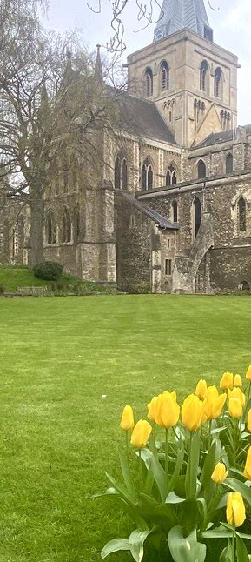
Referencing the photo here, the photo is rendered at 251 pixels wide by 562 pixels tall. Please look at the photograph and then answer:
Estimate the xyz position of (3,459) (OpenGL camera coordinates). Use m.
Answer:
(-0.84, -1.22, -3.30)

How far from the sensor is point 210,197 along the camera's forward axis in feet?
112

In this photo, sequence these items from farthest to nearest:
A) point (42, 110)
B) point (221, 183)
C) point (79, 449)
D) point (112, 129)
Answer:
point (221, 183)
point (112, 129)
point (42, 110)
point (79, 449)

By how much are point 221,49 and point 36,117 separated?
3660 cm

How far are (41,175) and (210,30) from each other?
144ft

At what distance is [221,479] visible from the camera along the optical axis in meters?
1.63

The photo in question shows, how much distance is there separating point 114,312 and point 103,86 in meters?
16.1

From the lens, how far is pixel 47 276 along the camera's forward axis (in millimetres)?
27812

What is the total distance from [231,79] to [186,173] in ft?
55.5

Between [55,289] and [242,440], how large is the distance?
2529 cm

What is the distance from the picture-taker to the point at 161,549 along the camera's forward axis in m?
1.98

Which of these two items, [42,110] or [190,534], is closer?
[190,534]

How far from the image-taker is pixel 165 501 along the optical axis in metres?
1.85

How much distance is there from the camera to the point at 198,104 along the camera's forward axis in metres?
49.0

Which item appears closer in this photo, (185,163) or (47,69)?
(47,69)

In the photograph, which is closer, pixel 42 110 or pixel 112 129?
pixel 42 110

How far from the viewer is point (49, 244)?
3937 cm

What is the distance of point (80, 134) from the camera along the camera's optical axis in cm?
2512

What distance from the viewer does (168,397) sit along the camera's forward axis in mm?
1867

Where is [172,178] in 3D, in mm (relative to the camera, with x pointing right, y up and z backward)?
(4560, 9934, -44930)

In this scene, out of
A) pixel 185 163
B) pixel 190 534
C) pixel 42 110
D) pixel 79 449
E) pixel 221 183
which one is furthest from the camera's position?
pixel 185 163

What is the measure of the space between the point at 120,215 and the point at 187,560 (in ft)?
118

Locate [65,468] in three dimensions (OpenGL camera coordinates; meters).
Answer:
(-0.39, -1.23, -3.16)
